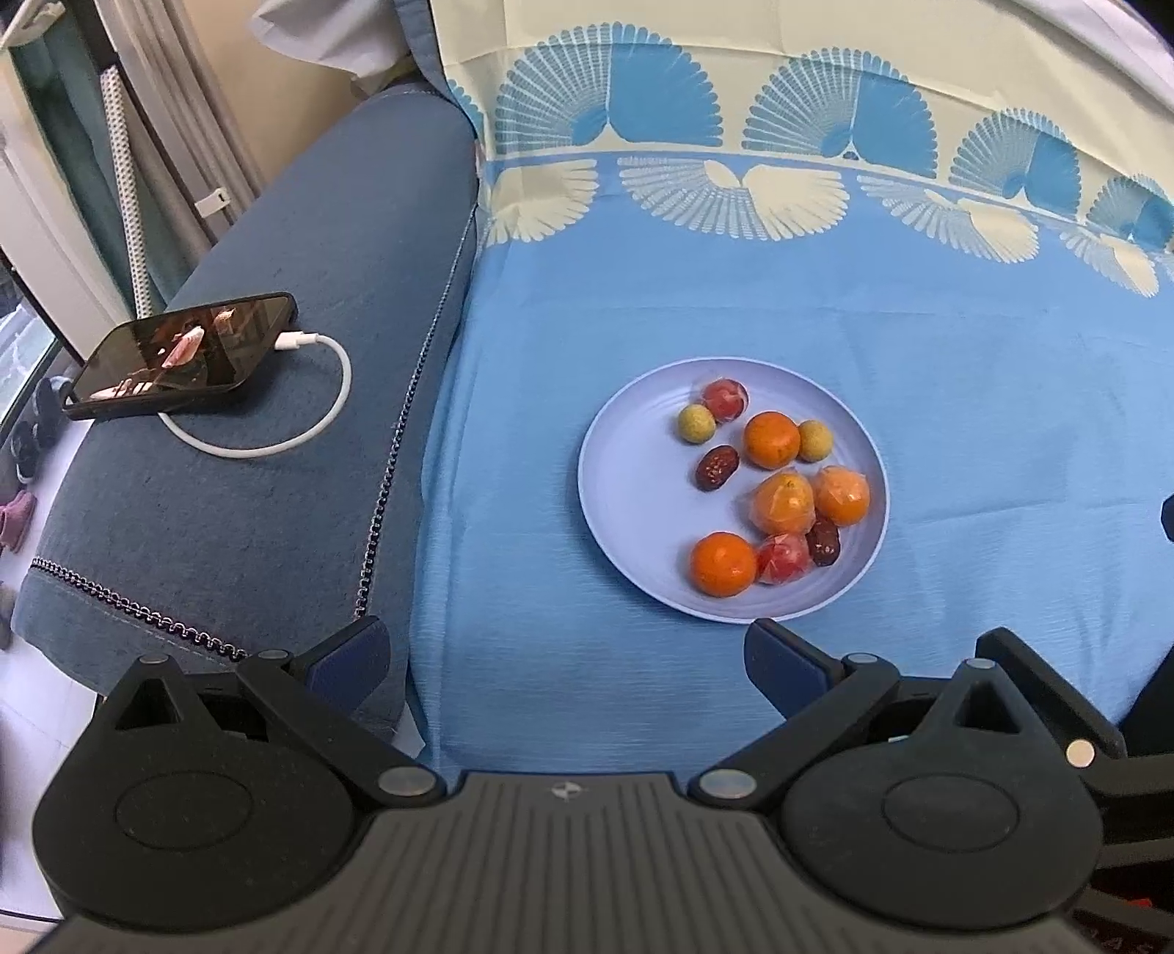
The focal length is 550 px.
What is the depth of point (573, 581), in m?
0.321
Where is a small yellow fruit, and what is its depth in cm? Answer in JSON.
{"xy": [813, 435], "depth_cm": 33.2}
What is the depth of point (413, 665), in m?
0.288
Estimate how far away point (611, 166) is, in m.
0.557
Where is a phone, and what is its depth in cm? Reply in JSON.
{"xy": [185, 359], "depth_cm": 23.0}
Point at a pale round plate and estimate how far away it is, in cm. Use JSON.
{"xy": [646, 511], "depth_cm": 33.8}
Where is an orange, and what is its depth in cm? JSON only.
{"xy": [723, 564], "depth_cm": 28.7}
